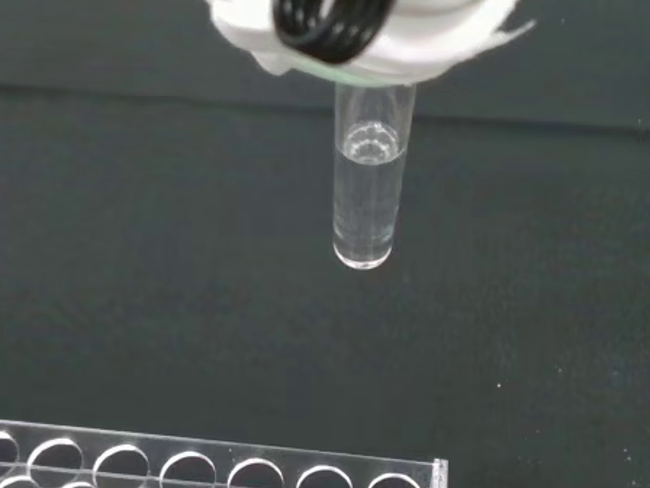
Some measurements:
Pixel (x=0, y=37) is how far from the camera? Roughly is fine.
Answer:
60 centimeters.
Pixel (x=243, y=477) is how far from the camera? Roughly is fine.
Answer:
37 centimeters.
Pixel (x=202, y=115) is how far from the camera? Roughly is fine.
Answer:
54 centimeters.
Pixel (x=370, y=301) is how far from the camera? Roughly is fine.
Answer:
44 centimeters.
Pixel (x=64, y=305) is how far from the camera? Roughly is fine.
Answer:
44 centimeters.
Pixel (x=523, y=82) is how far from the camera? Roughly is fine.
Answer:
56 centimeters.
